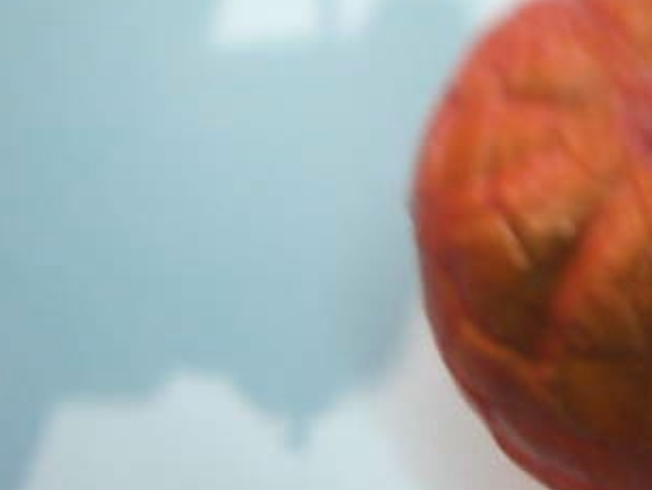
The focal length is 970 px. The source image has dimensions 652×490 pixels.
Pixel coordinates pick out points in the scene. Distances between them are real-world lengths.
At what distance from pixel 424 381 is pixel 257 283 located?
0.148 feet

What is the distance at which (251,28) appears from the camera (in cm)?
23.0

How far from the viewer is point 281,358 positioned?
0.205 metres

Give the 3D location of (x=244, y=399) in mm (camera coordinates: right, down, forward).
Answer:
(-17, 32, 207)

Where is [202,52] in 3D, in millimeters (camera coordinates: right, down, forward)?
(-30, -47, 236)

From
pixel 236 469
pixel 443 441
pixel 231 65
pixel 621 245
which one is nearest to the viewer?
pixel 621 245

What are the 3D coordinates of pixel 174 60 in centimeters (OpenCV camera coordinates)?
(-3.8, -4.6, 24.0)

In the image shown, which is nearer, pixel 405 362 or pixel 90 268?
pixel 405 362

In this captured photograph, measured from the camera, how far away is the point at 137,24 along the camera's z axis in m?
0.249

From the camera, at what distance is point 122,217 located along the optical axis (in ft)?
0.775

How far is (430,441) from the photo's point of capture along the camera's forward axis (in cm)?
18.4

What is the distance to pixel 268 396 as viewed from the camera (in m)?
0.204

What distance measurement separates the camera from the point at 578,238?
105 mm

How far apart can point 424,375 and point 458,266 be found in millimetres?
76

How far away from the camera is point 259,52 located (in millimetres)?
227

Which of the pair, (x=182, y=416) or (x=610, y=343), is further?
(x=182, y=416)

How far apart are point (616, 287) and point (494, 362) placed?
20mm

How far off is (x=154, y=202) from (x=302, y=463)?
7.4 centimetres

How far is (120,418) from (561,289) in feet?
0.460

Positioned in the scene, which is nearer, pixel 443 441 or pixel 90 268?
pixel 443 441

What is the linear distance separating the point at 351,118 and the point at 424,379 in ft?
0.193

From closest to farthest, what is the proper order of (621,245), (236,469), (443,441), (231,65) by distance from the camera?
(621,245), (443,441), (236,469), (231,65)

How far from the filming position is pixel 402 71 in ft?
0.673
